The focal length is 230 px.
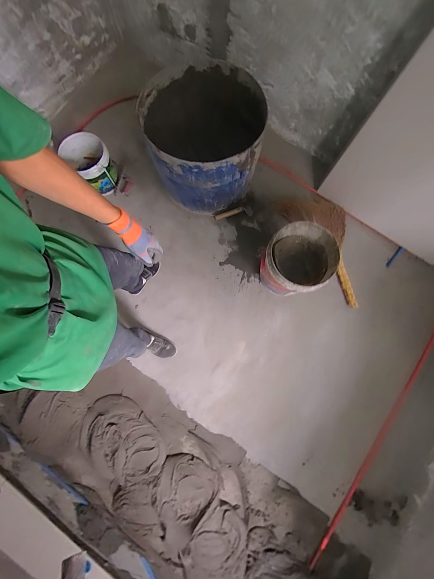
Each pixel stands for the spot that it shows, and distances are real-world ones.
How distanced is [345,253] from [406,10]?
3.009 ft

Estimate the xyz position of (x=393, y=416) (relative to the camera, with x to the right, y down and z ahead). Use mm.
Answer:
(943, 679, 1236)

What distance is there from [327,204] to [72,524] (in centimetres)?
208.9

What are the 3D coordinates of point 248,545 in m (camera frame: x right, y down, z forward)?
(0.146, 1.180, 1.063)

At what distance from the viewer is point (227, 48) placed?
1.143m

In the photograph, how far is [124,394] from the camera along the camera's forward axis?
1191 mm

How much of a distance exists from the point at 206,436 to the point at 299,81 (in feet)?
5.863

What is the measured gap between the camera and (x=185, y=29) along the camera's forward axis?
1.128m

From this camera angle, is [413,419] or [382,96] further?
[413,419]

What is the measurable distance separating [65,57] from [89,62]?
130 mm

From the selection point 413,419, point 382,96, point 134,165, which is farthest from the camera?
point 134,165

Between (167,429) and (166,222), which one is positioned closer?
(167,429)

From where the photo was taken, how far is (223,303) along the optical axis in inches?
51.75

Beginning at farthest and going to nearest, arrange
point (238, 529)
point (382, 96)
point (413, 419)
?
1. point (413, 419)
2. point (238, 529)
3. point (382, 96)

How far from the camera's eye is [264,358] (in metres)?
1.275

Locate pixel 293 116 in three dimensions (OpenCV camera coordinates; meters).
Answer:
(0.413, -0.939, 1.250)

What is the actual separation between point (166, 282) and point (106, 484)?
1.030 metres

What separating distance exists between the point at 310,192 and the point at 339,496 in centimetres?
160.9

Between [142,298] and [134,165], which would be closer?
[142,298]

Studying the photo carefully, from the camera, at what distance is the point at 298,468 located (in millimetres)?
1134

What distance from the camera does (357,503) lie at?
44.12 inches

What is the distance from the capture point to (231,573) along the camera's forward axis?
3.381 ft

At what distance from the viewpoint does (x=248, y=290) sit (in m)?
1.312
